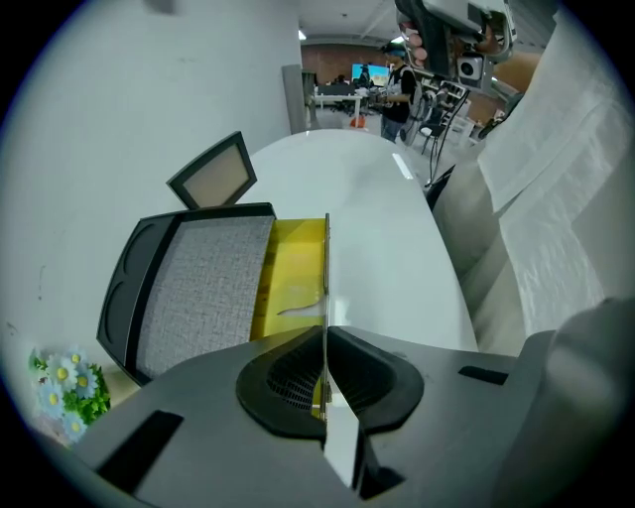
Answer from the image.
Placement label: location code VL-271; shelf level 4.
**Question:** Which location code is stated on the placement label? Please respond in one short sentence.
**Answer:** The stated location code is VL-271.

**Question:** Let me know whether the small framed panel at x=213, y=172 is farther from the camera than 330 millimeters. (yes/no)
**Answer:** No.

**Question:** Would point x=350, y=278 be more than 100 millimeters from the camera in this shot? (yes/no)
**Answer:** Yes.

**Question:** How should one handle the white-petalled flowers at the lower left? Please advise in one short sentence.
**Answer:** They should be held gently by the base so that the petals are not crushed.

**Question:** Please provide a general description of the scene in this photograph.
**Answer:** The view looks past a dark gripper over a smooth white table beside a pale wall. A black-edged tray with a grey fabric-like surface, a yellow section and a small framed panel are on the left, near some artificial-looking daisies. In the background, a person stands in a room containing desks, a lit screen and assorted equipment.

**Question:** Guess how far point x=196, y=216 is from the lens. No need to be exact.
**Answer:** Approx. 163 millimeters.

**Question:** Along the viewing direction, how far away is point x=181, y=258? No need to be exact.
**Answer:** Approx. 139 millimeters.

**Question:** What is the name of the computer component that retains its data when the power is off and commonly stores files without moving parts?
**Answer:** A solid-state drive

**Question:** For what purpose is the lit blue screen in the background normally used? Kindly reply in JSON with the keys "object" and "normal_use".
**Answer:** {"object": "screen", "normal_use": "displaying images or information"}

